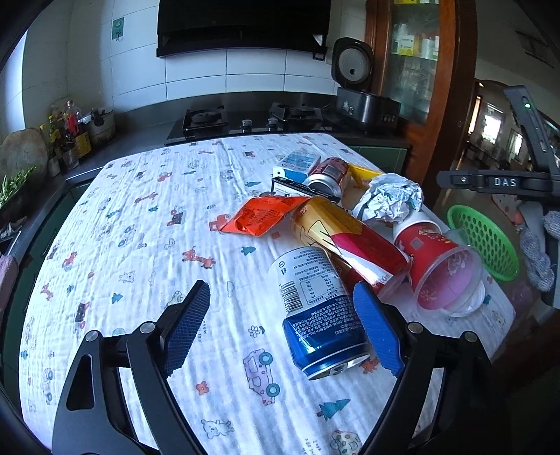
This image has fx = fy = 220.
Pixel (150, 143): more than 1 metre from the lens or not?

No

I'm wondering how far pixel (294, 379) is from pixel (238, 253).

~0.167 metres

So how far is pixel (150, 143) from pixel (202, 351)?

~0.782 metres

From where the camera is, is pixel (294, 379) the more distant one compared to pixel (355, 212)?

No

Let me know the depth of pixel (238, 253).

~0.272 metres

